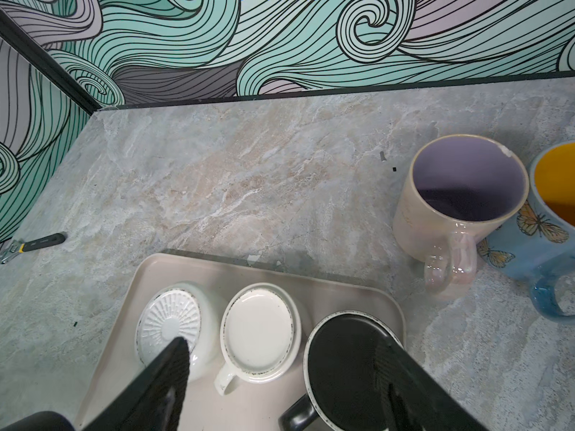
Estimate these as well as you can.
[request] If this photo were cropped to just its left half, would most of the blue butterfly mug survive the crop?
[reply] no
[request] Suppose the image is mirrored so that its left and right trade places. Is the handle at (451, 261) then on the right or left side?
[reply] left
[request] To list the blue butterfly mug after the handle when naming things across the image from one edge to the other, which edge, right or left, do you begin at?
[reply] left
